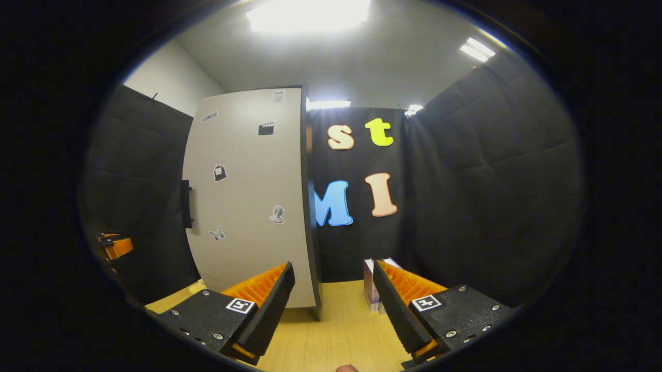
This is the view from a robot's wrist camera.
A string stretched from point (434, 221) to the door at (247, 197) would measure 91.3 cm.
In terms of distance to the camera, between point (328, 278) and the door at (247, 197) the larger belongs to point (328, 278).
Point (270, 145) has a depth from the camera of 44.5 cm.
The front-to-back separation from point (306, 215) back to point (399, 137) is 63.9 cm.
In camera coordinates, point (359, 267) has a depth of 88.8 cm.
The distance from point (306, 215) to point (359, 267) is 69.3 cm.
